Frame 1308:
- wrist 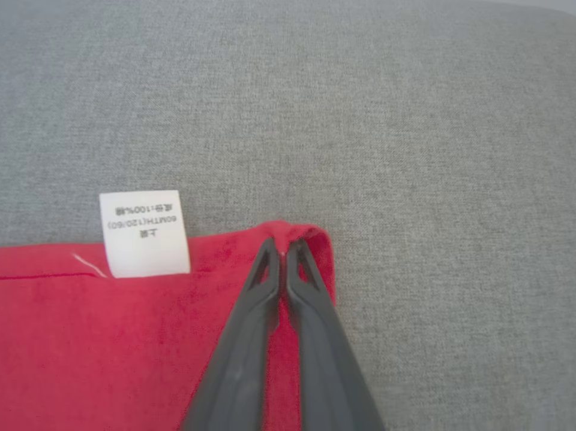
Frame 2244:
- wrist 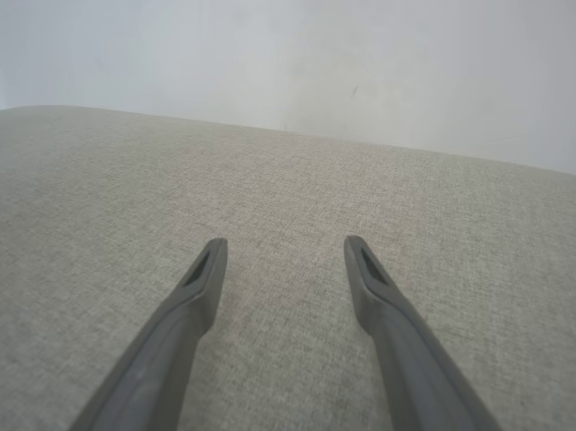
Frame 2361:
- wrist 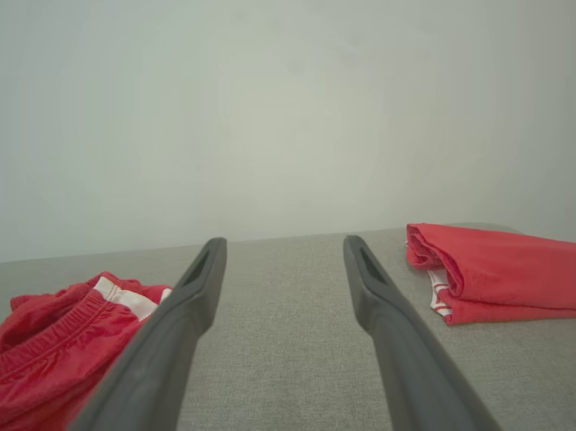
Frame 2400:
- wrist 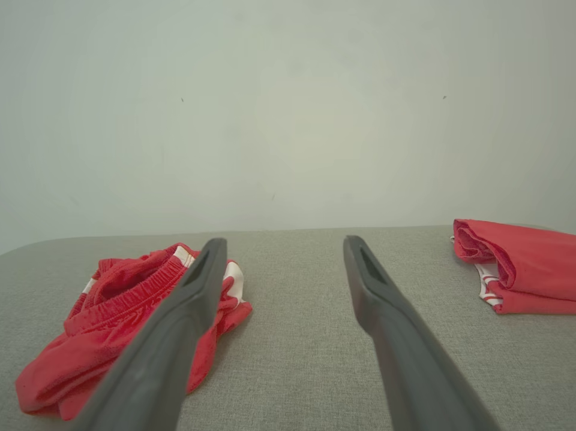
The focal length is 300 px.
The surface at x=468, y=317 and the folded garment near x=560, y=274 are 4.1 inches apart.
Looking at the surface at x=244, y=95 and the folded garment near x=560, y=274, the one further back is the surface at x=244, y=95.
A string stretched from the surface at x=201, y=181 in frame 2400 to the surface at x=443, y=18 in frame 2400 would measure 24.0 inches.
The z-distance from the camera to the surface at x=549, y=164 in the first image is 5.4 inches.
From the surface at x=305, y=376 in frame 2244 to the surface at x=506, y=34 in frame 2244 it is 16.3 inches.
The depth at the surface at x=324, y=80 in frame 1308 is 5.8 inches.
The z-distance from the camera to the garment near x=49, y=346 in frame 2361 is 7.9 inches.
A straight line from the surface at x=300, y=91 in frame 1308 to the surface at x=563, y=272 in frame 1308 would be 5.6 inches long.
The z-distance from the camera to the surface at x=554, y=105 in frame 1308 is 6.0 inches.
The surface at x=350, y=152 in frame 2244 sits 8.2 inches from the camera.
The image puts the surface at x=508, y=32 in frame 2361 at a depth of 20.2 inches.
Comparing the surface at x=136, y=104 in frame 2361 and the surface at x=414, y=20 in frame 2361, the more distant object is the surface at x=136, y=104 in frame 2361.
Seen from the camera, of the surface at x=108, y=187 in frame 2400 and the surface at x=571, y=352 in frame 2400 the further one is the surface at x=108, y=187 in frame 2400.
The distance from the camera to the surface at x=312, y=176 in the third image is 25.2 inches.
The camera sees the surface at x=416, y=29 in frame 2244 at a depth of 13.7 inches.
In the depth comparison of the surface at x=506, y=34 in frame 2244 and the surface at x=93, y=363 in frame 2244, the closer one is the surface at x=93, y=363 in frame 2244.
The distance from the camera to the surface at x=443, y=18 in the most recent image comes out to 20.5 inches.
